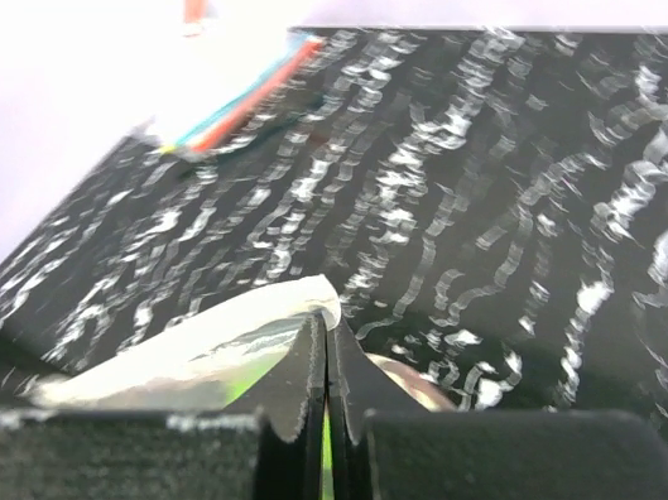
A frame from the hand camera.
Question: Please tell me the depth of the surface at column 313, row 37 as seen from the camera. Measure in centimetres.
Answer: 76.5

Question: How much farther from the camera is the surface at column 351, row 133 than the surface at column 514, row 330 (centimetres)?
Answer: 21.8

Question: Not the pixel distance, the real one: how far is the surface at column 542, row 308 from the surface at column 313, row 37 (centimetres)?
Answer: 56.6

